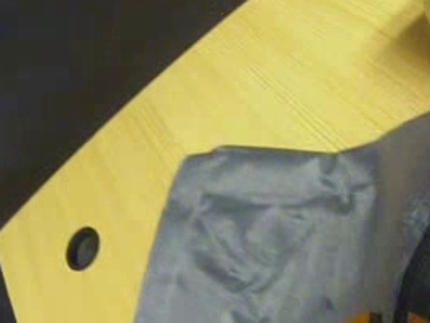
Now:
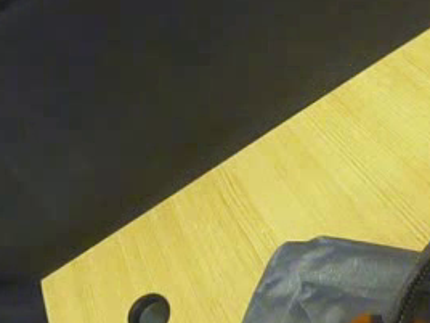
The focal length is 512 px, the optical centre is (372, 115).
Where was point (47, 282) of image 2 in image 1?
out of view
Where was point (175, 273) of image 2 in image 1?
[102, 204]
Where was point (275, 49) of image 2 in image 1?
out of view
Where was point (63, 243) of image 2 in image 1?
[2, 193]
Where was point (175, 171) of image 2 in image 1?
[92, 109]
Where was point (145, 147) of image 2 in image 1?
[58, 88]
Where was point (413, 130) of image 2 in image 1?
[305, 39]
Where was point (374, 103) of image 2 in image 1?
[269, 20]
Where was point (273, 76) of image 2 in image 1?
[166, 5]
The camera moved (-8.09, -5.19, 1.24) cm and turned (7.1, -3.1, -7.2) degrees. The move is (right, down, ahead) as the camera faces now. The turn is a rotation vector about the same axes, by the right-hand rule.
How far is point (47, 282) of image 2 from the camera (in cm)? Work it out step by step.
Match in image 1: out of view, so can't triangulate
Estimated depth: about 54.5 cm
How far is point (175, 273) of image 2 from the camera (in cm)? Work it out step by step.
Match in image 1: (102, 204)
Lens distortion: too large to triangulate
Estimated depth: about 50.7 cm
